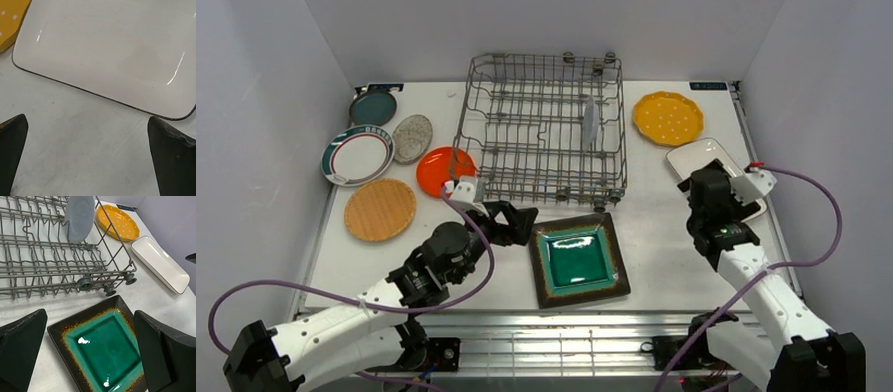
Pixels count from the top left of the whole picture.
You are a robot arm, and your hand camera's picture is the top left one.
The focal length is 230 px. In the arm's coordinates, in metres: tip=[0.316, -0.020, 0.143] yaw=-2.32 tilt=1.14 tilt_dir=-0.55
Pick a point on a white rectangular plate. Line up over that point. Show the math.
White rectangular plate: at (122, 39)
Spot straight below the gripper: (134, 133)
Gap right in the picture: about -0.011 m
Gap up in the picture: about 0.117 m
Picture right, in the arm's axes = (cos(yaw), sin(yaw)) = (cos(-2.32), sin(-2.32)) = (-0.681, -0.732)
Picture up, in the arm's axes = (-sin(yaw), cos(yaw)) = (0.732, -0.681)
Move = gap right * picture right + gap up * picture up = -0.011 * (-0.681, -0.732) + 0.117 * (0.732, -0.681) = (0.093, -0.072) m
Target = tip + move = (0.316, -0.020) + (0.093, -0.072) = (0.409, -0.092) m
Length of the move = sqrt(0.093^2 + (-0.072)^2) = 0.118 m
Lined up before the move (within 0.02 m)? 0.118 >= 0.02, so no
